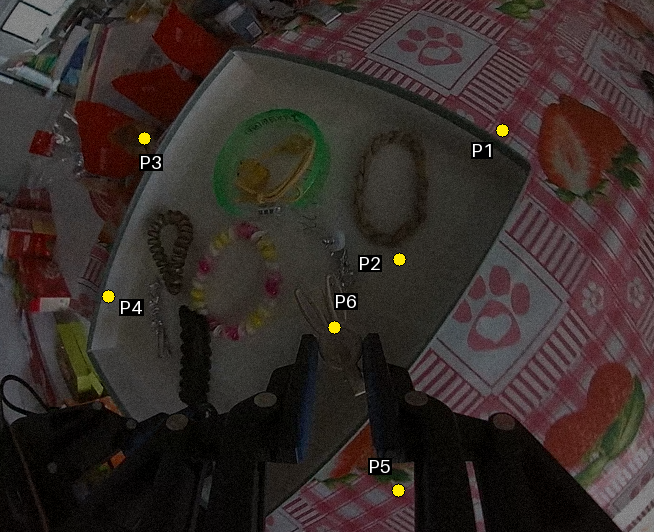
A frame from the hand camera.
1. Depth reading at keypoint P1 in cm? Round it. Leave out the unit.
14
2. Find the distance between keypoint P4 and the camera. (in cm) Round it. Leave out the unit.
20
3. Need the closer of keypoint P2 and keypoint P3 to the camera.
keypoint P2
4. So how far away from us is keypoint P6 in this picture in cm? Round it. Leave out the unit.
13
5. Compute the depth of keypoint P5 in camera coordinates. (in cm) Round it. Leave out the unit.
14
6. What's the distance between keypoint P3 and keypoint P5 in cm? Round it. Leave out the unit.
56
